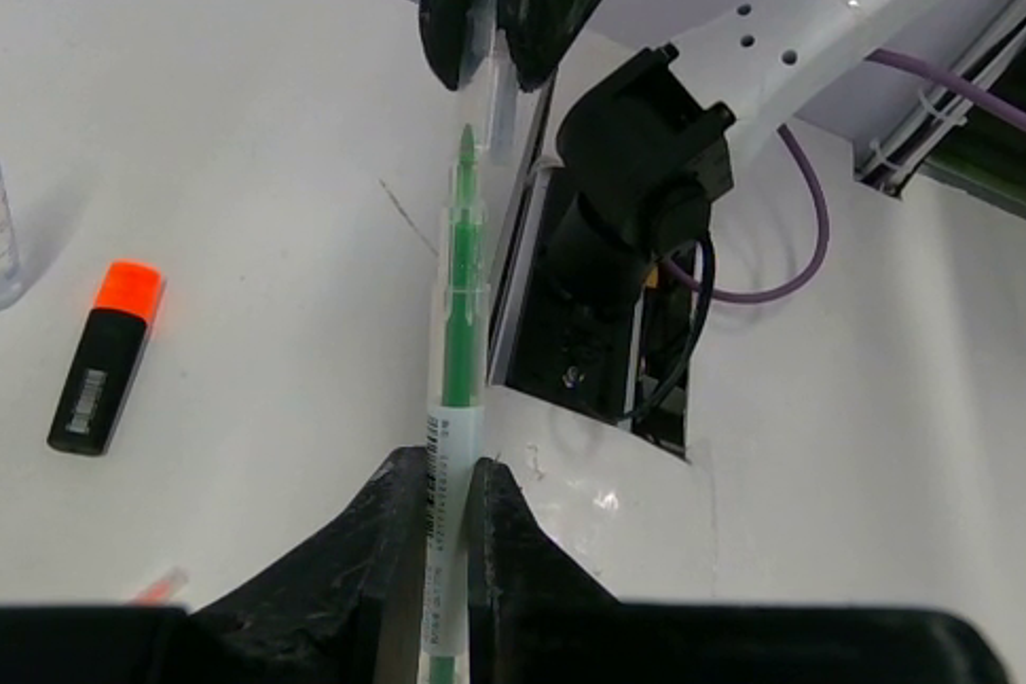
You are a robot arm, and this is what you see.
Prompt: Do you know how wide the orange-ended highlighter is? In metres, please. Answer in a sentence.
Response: My estimate is 0.028m.

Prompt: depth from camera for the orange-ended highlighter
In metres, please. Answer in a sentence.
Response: The depth is 0.394m.

